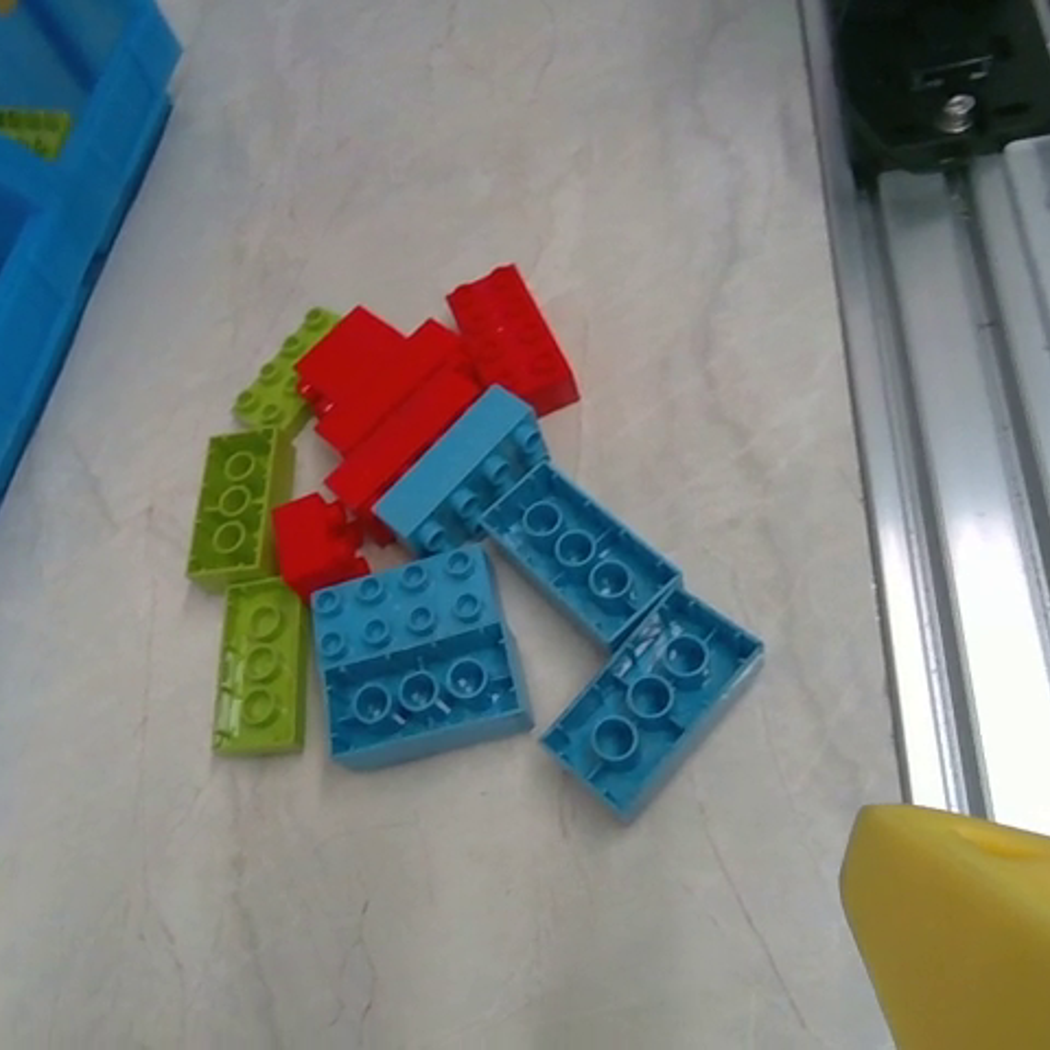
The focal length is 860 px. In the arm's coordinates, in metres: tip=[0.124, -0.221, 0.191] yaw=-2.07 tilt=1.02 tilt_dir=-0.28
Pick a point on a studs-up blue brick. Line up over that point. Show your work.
Studs-up blue brick: pixel (416, 655)
Spot straight below the gripper: (626, 958)
Error right in the picture ≈ -0.053 m
Error up in the picture ≈ 0.091 m
Picture right, in the arm's axes = (cos(yaw), sin(yaw)) = (cos(-2.07), sin(-2.07)) = (-0.479, -0.878)
Picture up, in the arm's axes = (-sin(yaw), cos(yaw)) = (0.878, -0.479)
Move = error right * picture right + error up * picture up = -0.053 * (-0.479, -0.878) + 0.091 * (0.878, -0.479) = (0.105, 0.003) m
New position = tip + move = (0.124, -0.221) + (0.105, 0.003) = (0.229, -0.218) m
Length of the move = sqrt(0.105^2 + 0.003^2) = 0.105 m
Lined up before moving (within 0.02 m)? 0.105 >= 0.02, so no
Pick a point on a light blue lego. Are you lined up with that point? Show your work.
Light blue lego: pixel (432, 508)
Spot straight below the gripper: (626, 958)
Error right in the picture ≈ -0.042 m
Error up in the picture ≈ 0.136 m
Picture right, in the arm's axes = (cos(yaw), sin(yaw)) = (cos(-2.07), sin(-2.07)) = (-0.479, -0.878)
Picture up, in the arm's axes = (-sin(yaw), cos(yaw)) = (0.878, -0.479)
Move = error right * picture right + error up * picture up = -0.042 * (-0.479, -0.878) + 0.136 * (0.878, -0.479) = (0.140, -0.028) m
New position = tip + move = (0.124, -0.221) + (0.140, -0.028) = (0.264, -0.249) m
Length of the move = sqrt(0.140^2 + (-0.028)^2) = 0.143 m
Lined up (within 0.02 m)? 0.143 >= 0.02, so no
